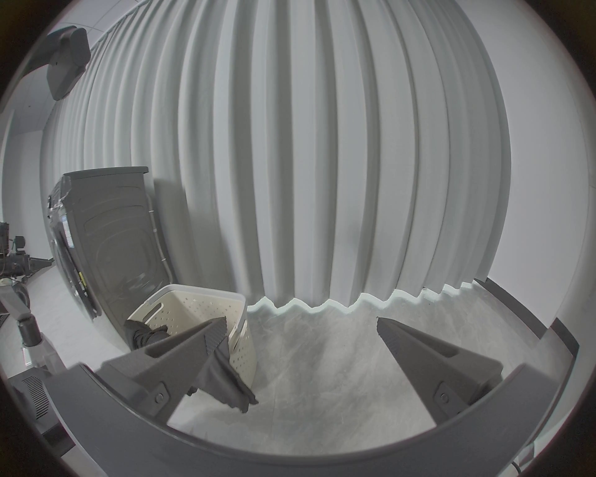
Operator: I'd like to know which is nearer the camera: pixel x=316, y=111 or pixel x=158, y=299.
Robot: pixel x=158, y=299
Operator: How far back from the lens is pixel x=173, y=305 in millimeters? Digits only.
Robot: 524
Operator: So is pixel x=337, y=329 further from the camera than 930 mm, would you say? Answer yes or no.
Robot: no
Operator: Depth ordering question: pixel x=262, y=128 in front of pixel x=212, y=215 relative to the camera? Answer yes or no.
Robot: yes
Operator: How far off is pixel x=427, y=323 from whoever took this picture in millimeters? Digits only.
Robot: 684
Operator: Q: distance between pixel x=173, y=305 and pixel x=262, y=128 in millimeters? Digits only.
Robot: 822
